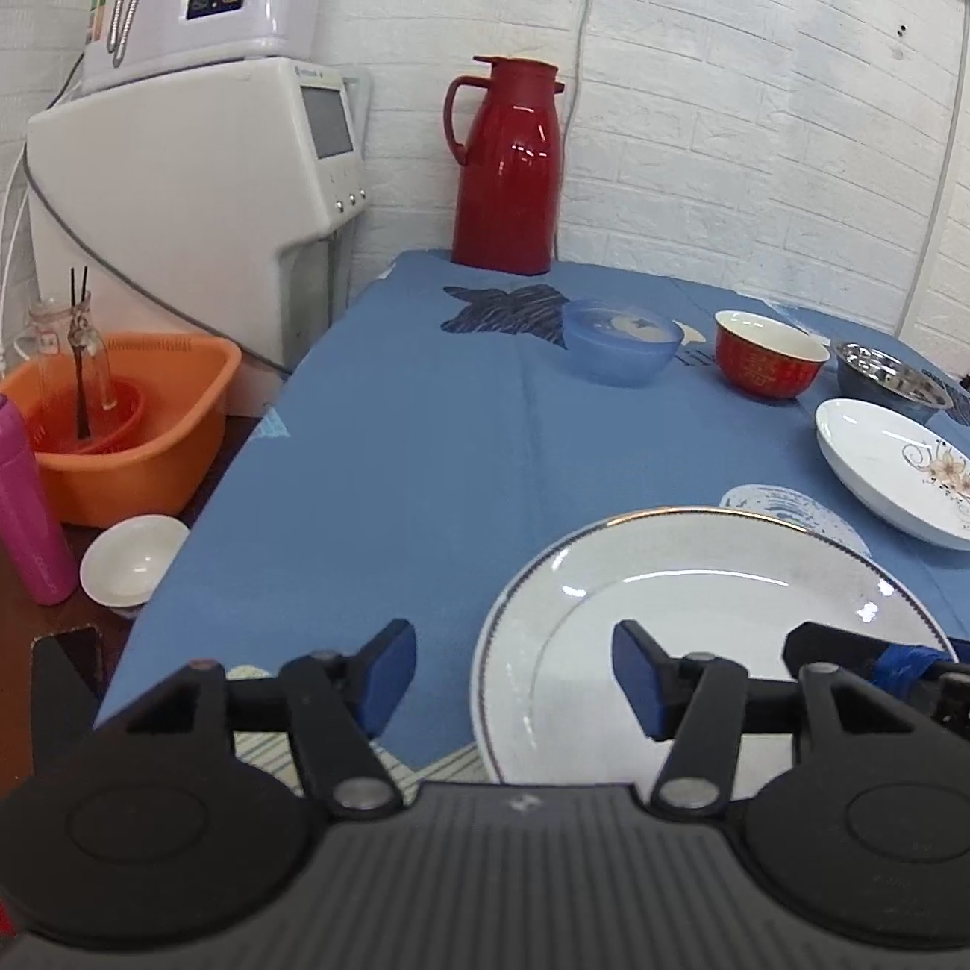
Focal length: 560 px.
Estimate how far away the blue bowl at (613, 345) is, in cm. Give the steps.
Actual size: about 8.8 cm
Edges: (562, 333), (672, 357)
Apparent size = sqrt((672 - 562)^2 + (357 - 333)^2) = 113 px
Distance from the camera = focal length * actual size / apparent size = 560 * 8.8 / 113 = 43.6 cm
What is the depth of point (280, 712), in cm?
8.6
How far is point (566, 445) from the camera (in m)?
0.348
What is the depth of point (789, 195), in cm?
72.9
